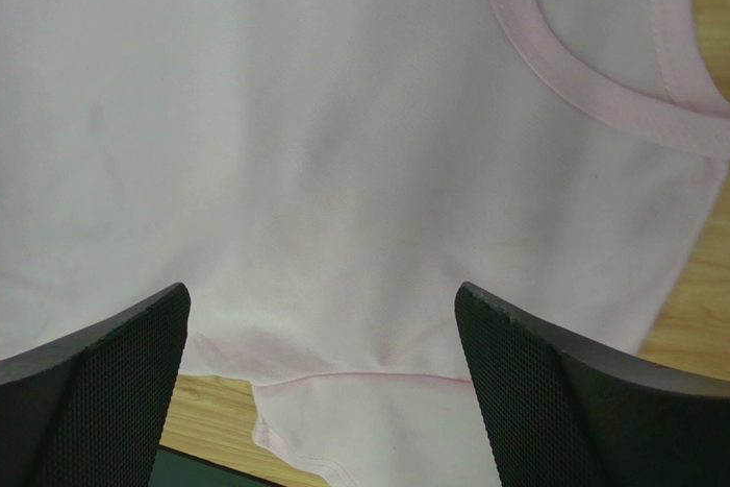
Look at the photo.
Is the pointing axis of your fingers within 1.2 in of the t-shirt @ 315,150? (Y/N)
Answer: Y
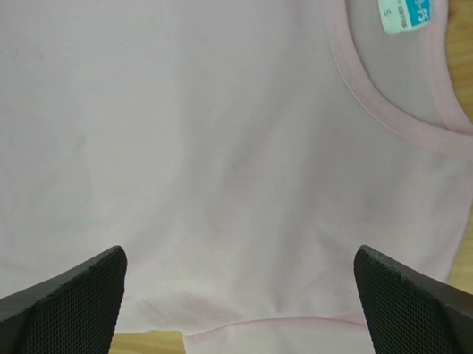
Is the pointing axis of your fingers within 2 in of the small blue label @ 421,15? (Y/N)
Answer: N
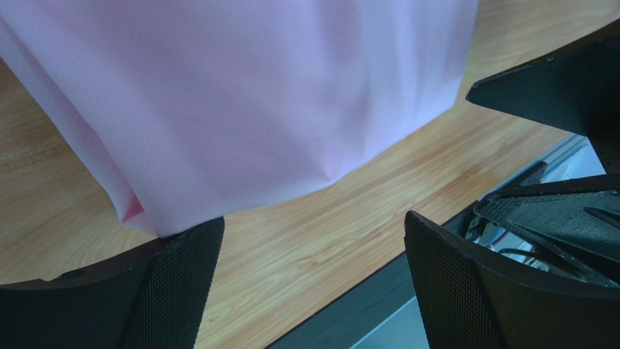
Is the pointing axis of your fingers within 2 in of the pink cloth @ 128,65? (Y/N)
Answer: N
